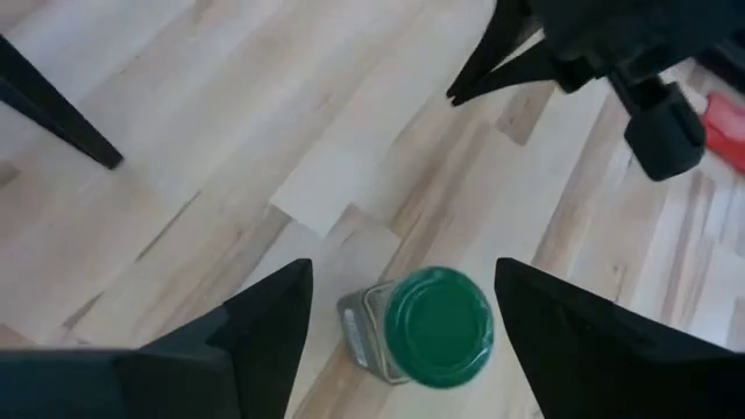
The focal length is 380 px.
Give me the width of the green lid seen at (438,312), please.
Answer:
That'd be about 42 mm.
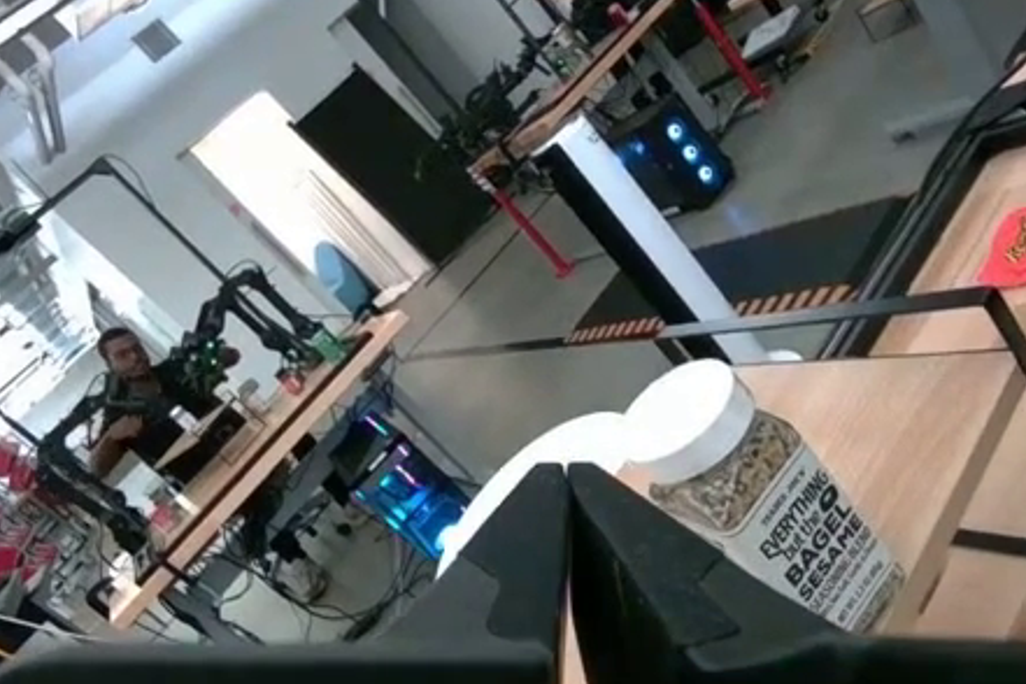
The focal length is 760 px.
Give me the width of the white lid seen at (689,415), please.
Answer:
That'd be about 40 mm.
